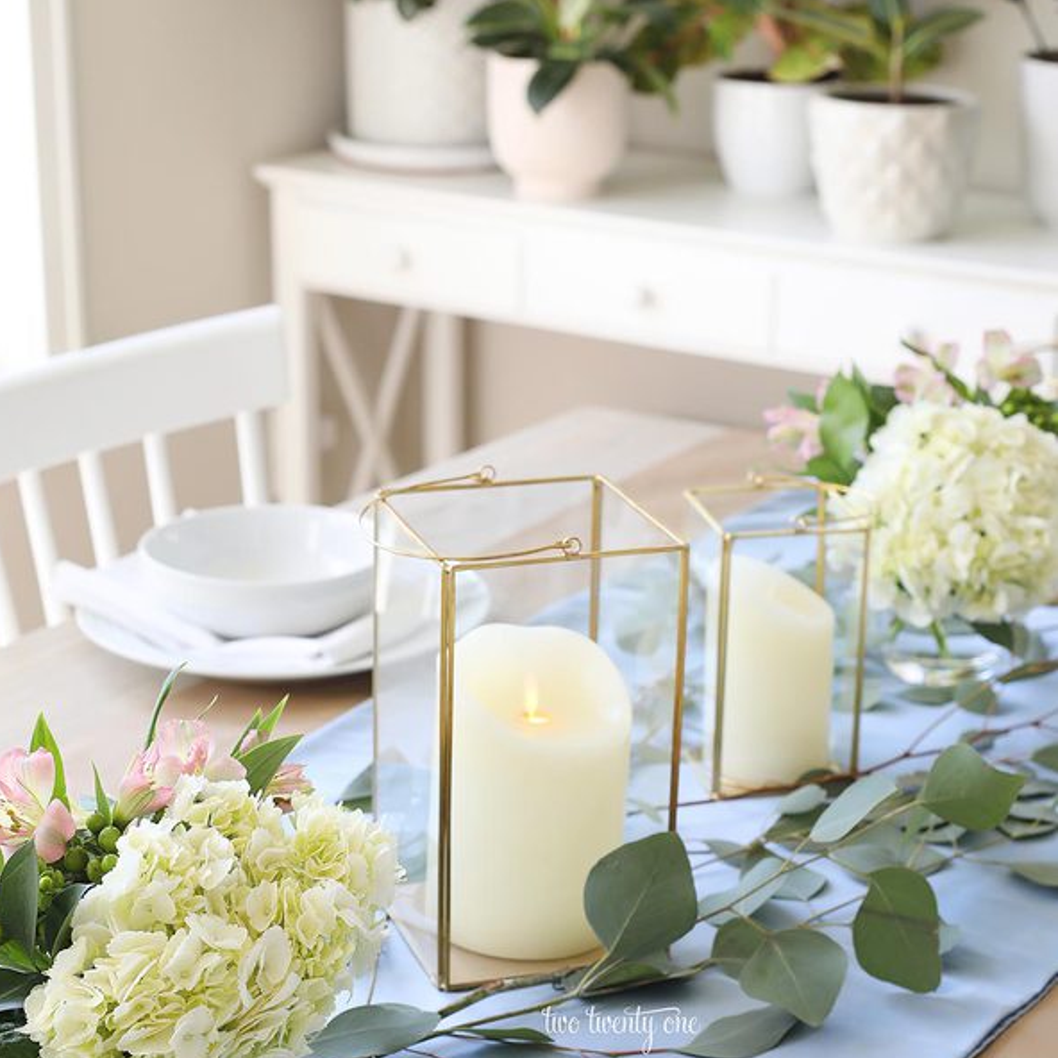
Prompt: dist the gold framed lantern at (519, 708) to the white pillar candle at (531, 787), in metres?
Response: Just about 0.042 metres.

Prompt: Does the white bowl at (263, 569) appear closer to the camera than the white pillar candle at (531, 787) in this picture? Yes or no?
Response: No.

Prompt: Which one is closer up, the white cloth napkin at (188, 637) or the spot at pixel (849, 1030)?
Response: The closer one is the spot at pixel (849, 1030).

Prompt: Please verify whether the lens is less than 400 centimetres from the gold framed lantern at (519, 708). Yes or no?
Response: Yes.

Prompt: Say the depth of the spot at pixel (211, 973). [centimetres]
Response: Its depth is about 130.3 centimetres.

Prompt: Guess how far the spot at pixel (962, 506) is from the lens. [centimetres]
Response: About 182.1 centimetres.

